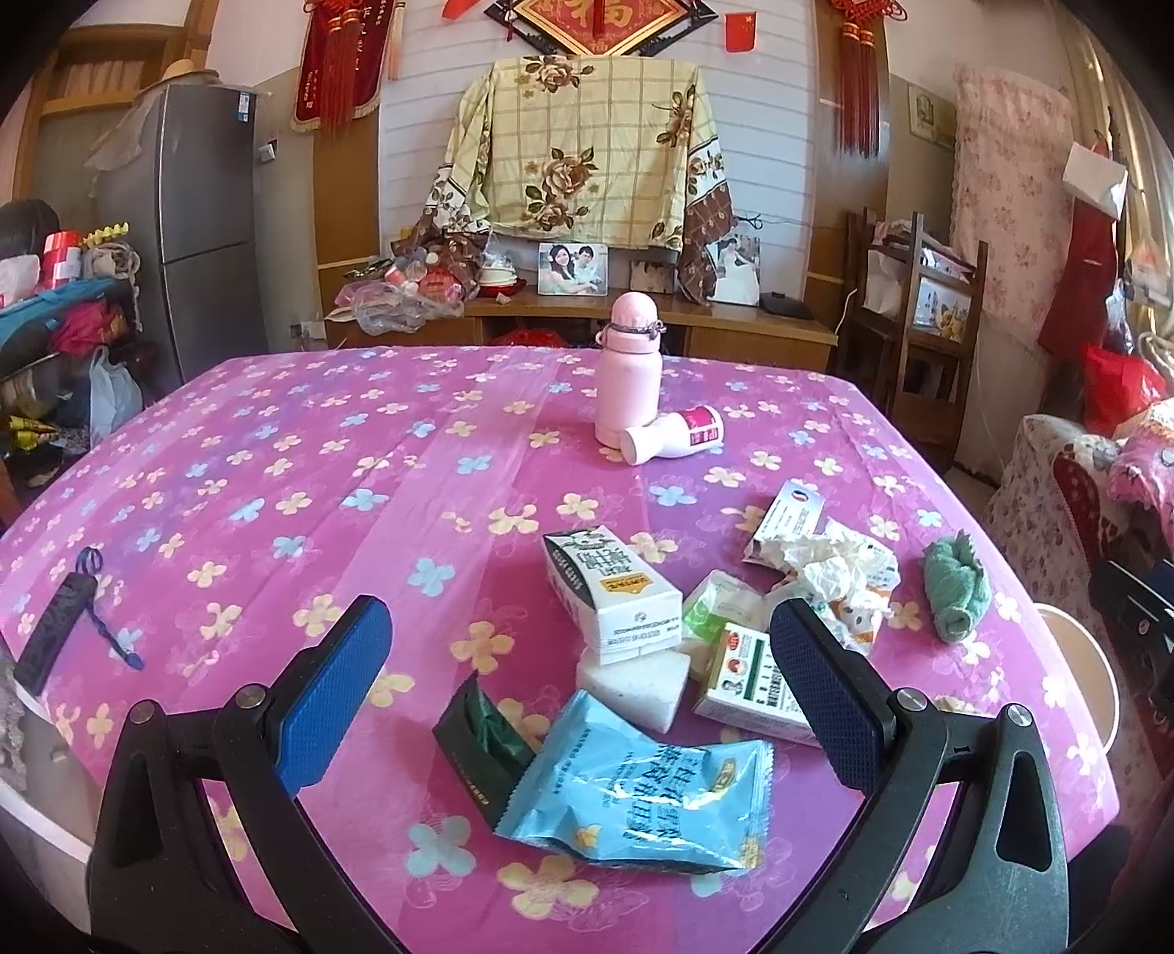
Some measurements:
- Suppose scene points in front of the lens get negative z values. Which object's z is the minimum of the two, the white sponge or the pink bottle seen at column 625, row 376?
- The pink bottle
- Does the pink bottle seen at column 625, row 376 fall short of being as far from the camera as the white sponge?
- No
